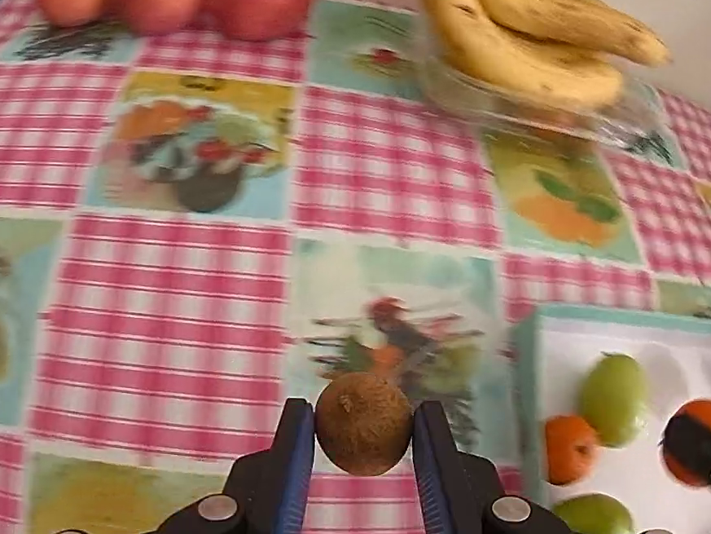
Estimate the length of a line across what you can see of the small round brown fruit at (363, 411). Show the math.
Real size ≈ 2.5 cm
Opposite edges: (363, 372), (363, 474)
Size in the image = 474 − 372 = 102 px
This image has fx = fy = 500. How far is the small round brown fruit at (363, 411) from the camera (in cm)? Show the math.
Depth = focal length × real size ÷ size in the image = 500 × 2.5 ÷ 102 = 12.3 cm
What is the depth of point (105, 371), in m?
0.213
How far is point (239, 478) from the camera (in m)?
0.088
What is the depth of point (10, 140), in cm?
24.8
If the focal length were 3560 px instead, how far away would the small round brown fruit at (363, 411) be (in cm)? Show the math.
Depth = focal length × real size ÷ size in the image = 3560 × 2.5 ÷ 102 = 87.3 cm
